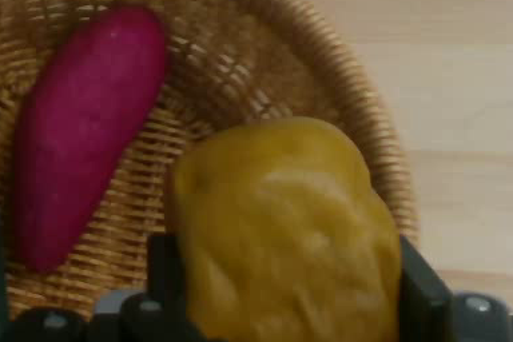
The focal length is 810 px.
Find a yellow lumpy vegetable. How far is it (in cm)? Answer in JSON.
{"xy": [290, 257], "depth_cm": 15.1}
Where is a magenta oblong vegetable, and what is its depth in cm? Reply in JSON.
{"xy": [84, 131], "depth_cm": 30.5}
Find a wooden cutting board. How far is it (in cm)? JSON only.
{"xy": [476, 91], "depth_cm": 33.5}
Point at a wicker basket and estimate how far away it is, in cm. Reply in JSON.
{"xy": [305, 62], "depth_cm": 28.4}
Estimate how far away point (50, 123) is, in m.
0.303
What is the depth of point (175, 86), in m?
0.342
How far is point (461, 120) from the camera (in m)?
0.332
